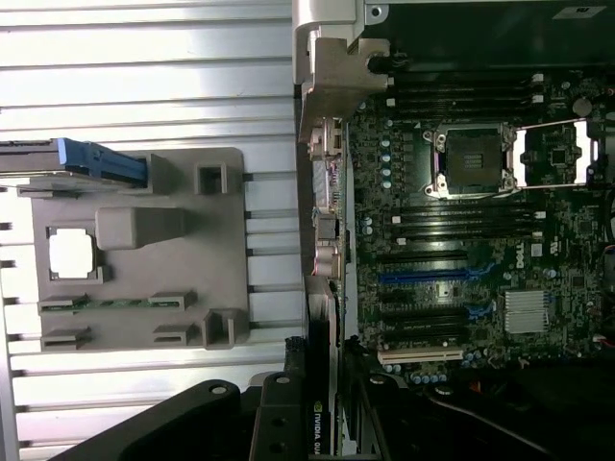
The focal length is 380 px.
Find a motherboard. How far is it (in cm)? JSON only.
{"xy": [483, 216], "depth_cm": 39.0}
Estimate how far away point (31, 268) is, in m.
0.402
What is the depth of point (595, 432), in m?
0.301
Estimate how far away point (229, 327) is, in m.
0.369
